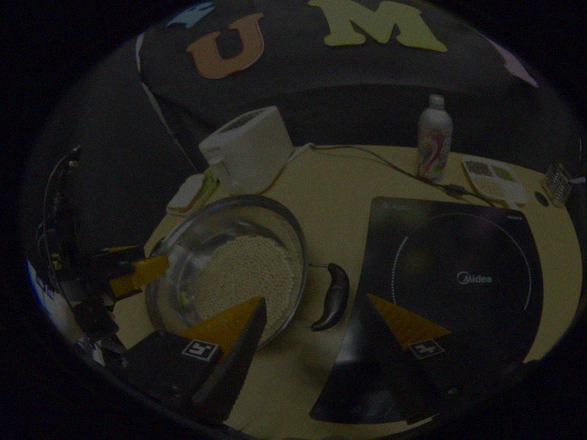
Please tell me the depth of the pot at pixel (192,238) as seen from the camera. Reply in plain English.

The pot at pixel (192,238) appears at a camera distance of 12.0 inches.

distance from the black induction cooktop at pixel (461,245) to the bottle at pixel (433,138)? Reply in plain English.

The straight-line distance between the black induction cooktop at pixel (461,245) and the bottle at pixel (433,138) is 8.3 inches.

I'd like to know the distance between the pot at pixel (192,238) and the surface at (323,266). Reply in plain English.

The estimated distance from the surface at (323,266) to the pot at pixel (192,238) is 8.8 inches.

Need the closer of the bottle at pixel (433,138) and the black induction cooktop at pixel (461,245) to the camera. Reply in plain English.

Comparing the bottle at pixel (433,138) and the black induction cooktop at pixel (461,245), the smaller distance from the camera belongs to the black induction cooktop.

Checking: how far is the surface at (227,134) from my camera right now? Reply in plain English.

The camera is separated from the surface at (227,134) by 13.4 inches.

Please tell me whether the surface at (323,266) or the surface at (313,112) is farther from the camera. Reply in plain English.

Between the surface at (323,266) and the surface at (313,112), the one lying at greater depth is the surface at (313,112).

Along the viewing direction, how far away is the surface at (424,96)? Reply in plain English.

The scene depth at the surface at (424,96) is 13.1 inches.

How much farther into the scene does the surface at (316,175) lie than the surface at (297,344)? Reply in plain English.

In this image, the surface at (316,175) is behind the surface at (297,344) by roughly 9.0 inches.

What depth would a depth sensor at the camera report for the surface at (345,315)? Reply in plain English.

The surface at (345,315) is at a depth of 8.2 inches.

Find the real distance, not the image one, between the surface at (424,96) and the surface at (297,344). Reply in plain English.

Measured point to point, the surface at (424,96) and the surface at (297,344) are 26.3 inches apart.

